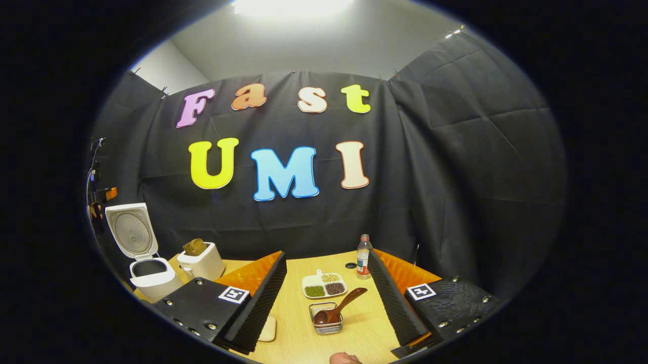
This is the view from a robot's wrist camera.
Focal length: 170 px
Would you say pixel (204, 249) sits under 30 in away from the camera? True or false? true
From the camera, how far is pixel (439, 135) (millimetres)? about 651 mm
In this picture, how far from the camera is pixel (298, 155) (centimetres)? about 84.4 cm
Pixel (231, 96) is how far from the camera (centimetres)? about 77.1 cm
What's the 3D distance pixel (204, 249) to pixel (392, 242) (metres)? about 0.949 m
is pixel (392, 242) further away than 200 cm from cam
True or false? false
